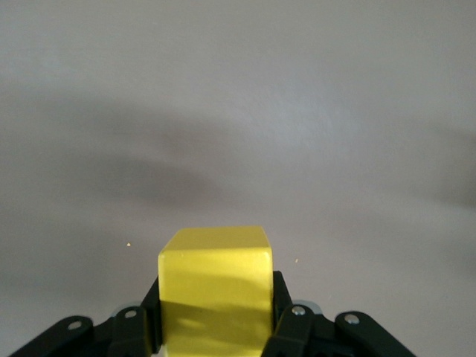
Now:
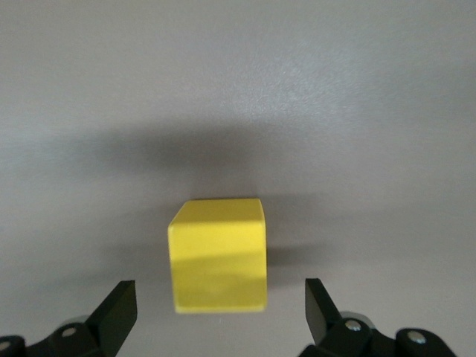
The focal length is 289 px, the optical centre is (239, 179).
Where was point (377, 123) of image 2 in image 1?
[356, 159]
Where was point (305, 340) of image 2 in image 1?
[284, 245]
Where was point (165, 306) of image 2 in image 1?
[229, 203]
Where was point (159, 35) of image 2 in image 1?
[286, 85]
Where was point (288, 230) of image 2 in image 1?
[300, 190]
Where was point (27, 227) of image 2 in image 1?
[185, 139]
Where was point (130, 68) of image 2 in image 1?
[267, 92]
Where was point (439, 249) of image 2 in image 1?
[359, 225]
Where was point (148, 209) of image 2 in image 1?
[244, 155]
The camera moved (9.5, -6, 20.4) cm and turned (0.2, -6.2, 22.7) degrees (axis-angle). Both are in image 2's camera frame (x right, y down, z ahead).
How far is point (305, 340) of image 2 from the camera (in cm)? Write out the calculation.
In image 1: (284, 245)
Lens distortion: small
Without the rotation = (284, 245) rotated by (-0.2, 6.2, -22.7) degrees = (339, 219)
Shift in y = 219 − 340 = -121 px
Pixels from centre = 219 − 179 = 40 px
Depth = (focal length × move down − pixels from centre × move ahead) / shift = (289 × (-6) − 40 × 20.4) / (-121) = (-1734 − 816) / (-121) = -2550 / (-121) = 21.1 cm
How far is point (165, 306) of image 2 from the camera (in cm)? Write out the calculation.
In image 1: (229, 203)
Lens distortion: small
Without the rotation = (229, 203) rotated by (-0.2, 6.2, -22.7) degrees = (270, 200)
Shift in y = 200 − 306 = -106 px
Pixels from centre = 200 − 179 = 21 px
Depth = (focal length × move down − pixels from centre × move ahead) / shift = (289 × (-6) − 21 × 20.4) / (-106) = (-1734 − 428.4) / (-106) = -2162.4 / (-106) = 20.4 cm
